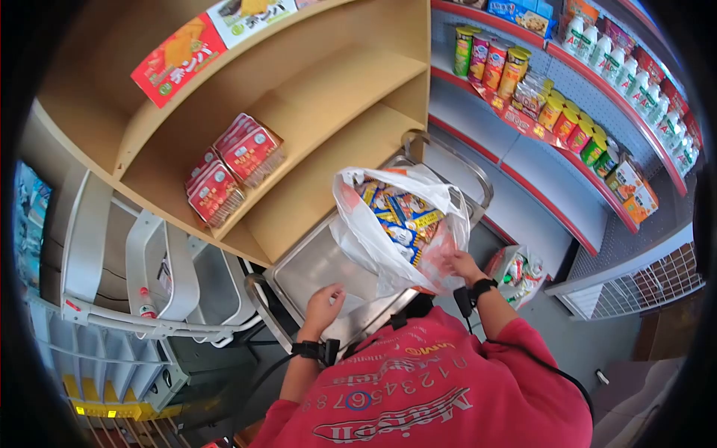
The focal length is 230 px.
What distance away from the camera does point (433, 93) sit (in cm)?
116.7

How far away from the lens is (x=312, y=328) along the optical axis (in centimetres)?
41.6

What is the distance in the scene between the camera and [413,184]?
0.560 meters

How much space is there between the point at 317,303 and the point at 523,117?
35.05 inches

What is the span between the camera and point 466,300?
0.450m

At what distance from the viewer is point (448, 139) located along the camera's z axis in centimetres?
125.4

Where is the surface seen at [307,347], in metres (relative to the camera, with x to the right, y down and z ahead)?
(-0.108, 0.248, 0.389)

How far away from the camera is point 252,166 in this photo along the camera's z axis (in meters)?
0.494

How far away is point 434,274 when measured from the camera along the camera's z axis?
64.5 cm

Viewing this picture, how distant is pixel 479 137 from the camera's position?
959mm

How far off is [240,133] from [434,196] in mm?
544

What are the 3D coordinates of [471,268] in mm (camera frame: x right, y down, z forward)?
(257, 114, 493)

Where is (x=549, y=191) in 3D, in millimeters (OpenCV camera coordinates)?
(965, -148, 896)

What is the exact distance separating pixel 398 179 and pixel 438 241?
255mm

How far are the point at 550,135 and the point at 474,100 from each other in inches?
23.32

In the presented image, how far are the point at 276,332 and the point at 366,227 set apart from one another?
379mm

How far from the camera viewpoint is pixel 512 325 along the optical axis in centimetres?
29.9
